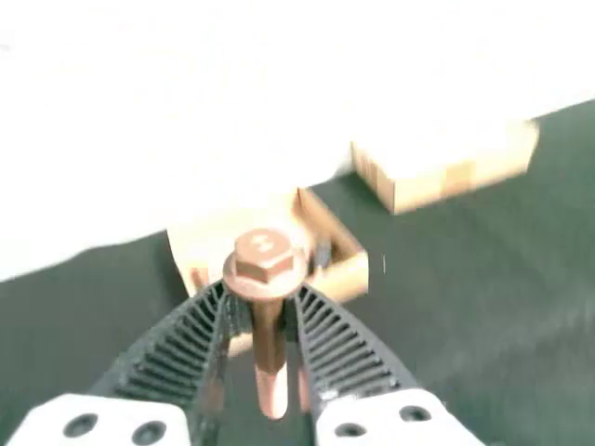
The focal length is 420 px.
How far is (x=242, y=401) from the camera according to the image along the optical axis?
1.069ft

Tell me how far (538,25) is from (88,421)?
1.932 feet

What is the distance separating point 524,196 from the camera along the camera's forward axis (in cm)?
45.9

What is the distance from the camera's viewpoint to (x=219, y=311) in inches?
4.14

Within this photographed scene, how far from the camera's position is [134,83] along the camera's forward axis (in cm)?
38.5

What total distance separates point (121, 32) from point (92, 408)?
0.354 metres

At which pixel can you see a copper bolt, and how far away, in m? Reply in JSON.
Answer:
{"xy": [267, 321], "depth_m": 0.119}

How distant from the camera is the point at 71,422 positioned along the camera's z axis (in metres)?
0.071

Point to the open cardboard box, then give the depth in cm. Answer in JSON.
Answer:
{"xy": [330, 237], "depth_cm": 41.5}

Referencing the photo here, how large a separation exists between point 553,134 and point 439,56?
0.620 feet

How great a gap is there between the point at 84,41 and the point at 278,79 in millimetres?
179

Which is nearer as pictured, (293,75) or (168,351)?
(168,351)

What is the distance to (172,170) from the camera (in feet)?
1.498

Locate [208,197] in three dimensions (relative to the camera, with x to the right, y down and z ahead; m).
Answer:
(-0.094, -0.023, 0.494)

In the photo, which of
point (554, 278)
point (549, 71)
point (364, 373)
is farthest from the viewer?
point (549, 71)

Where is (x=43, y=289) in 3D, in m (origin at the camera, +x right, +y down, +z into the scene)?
(-0.243, 0.071, 0.419)

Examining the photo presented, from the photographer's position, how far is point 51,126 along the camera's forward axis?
0.380 meters

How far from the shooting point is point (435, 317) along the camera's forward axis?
366 mm
